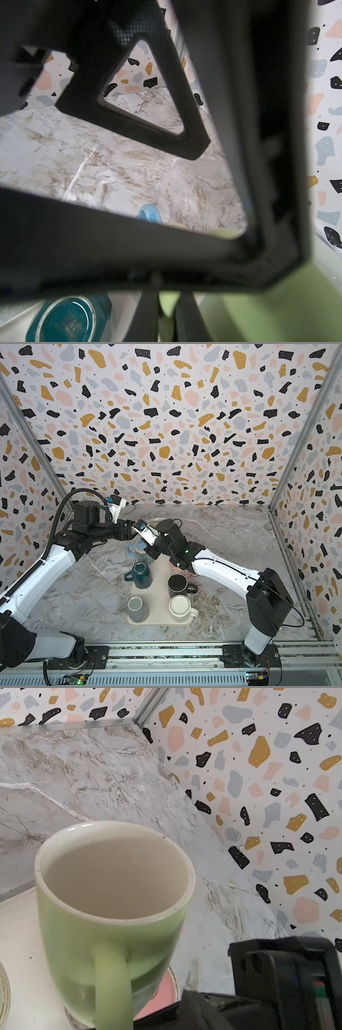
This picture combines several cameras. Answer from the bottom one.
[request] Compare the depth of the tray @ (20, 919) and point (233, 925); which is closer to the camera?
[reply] The tray @ (20, 919)
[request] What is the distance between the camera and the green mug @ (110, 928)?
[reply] Roughly 12.2 cm
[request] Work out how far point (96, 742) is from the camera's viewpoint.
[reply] Roughly 64.1 cm
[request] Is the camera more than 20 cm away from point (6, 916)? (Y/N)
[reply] Y
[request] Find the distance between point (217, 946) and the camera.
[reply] Roughly 59.9 cm
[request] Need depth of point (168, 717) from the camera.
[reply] Roughly 82.4 cm
